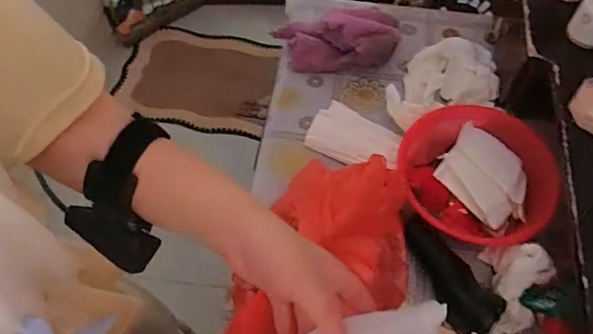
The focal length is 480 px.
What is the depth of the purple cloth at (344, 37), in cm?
64.8
